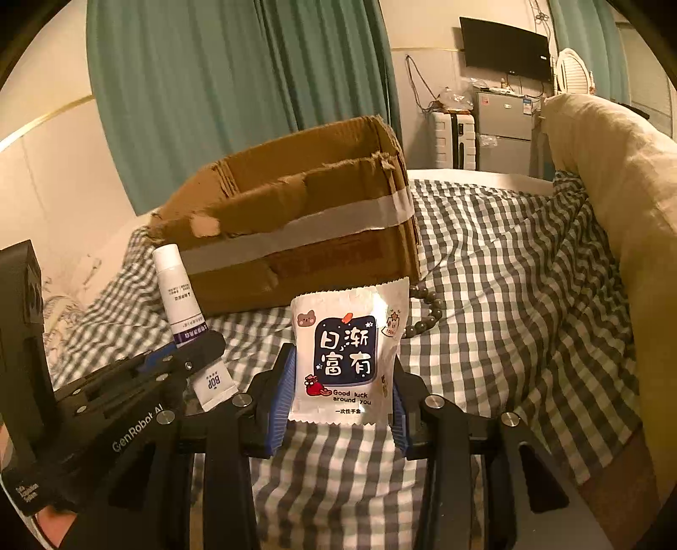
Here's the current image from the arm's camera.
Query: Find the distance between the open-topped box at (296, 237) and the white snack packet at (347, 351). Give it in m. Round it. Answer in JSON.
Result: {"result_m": 0.14}
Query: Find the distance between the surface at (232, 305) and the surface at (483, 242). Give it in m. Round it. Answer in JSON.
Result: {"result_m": 0.32}
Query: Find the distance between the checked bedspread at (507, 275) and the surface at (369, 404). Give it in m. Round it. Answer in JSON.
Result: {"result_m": 0.23}
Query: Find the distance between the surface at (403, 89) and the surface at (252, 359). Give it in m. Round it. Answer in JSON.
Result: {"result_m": 2.00}
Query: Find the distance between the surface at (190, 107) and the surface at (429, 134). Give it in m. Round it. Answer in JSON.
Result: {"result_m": 1.49}
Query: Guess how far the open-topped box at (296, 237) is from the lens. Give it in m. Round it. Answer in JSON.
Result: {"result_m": 0.22}
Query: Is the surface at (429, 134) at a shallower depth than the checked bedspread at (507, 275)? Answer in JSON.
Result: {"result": false}
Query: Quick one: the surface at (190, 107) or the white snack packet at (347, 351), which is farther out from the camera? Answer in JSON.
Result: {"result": "surface at (190, 107)"}
